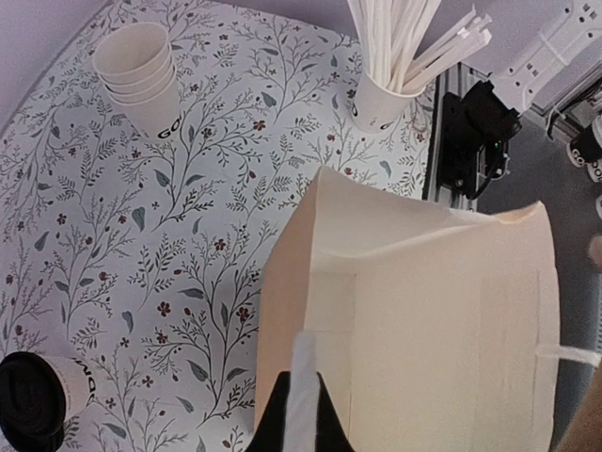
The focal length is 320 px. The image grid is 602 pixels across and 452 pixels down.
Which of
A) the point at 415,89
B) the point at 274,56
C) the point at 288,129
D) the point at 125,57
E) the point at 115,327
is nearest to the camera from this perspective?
the point at 125,57

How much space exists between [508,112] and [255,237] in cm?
36.7

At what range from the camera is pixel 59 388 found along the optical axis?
21.3 cm

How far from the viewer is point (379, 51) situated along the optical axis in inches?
13.40

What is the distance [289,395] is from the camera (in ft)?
0.25

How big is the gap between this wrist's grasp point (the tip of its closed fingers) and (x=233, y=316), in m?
0.28

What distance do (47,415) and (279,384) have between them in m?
0.28

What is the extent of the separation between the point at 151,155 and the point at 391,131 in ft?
1.17

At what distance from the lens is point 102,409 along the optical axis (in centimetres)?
30.0

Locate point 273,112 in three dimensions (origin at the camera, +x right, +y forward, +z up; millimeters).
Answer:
(-37, 453, 160)

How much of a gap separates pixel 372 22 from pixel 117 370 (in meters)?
0.51

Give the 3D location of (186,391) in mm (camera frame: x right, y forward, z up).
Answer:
(-131, 325, -199)

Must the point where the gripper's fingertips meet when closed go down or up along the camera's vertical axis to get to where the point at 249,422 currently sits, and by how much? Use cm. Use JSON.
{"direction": "down", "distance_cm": 18.4}

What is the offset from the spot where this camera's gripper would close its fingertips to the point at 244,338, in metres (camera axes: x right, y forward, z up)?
(-0.064, 0.261, -0.085)

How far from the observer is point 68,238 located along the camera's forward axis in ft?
1.17

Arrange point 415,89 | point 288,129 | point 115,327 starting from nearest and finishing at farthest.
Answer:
1. point 115,327
2. point 415,89
3. point 288,129

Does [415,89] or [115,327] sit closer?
[115,327]

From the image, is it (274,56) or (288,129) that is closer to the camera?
(288,129)

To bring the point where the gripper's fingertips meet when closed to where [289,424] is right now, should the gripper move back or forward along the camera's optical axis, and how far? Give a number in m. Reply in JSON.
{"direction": "back", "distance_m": 0.029}

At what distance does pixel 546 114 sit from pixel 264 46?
62.3 centimetres

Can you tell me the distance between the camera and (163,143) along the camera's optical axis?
0.42 meters

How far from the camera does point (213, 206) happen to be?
0.40 meters

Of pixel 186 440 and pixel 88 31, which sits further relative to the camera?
pixel 88 31

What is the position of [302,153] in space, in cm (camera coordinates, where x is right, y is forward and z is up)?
(0.6, 43.7, 9.5)

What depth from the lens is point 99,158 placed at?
0.40m

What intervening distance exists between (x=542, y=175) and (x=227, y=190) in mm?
577

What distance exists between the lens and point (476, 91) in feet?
1.19
